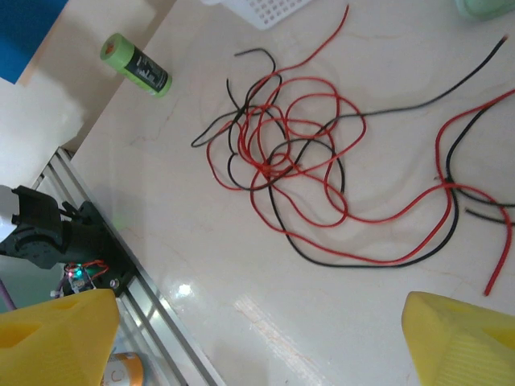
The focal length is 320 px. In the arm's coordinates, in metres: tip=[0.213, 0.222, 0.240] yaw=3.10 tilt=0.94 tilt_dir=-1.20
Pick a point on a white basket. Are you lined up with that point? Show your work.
White basket: pixel (263, 14)
Spot straight below the gripper: (383, 312)
Offset right in the image ≈ -0.097 m
Offset up in the image ≈ 0.377 m
Image right, in the arm's axes = (cos(yaw), sin(yaw)) = (cos(3.10), sin(3.10)) = (-0.999, 0.042)
Image up, in the arm's axes = (-sin(yaw), cos(yaw)) = (-0.042, -0.999)
Move = offset right × image right + offset up × image up = -0.097 × (-0.999, 0.042) + 0.377 × (-0.042, -0.999) = (0.081, -0.381) m
Goal = tip + move = (0.213, 0.222) + (0.081, -0.381) = (0.294, -0.159) m
Length of the move = √(0.081² + (-0.381)²) = 0.390 m
Lined up (within 0.02 m)? 0.390 ≥ 0.02, so no
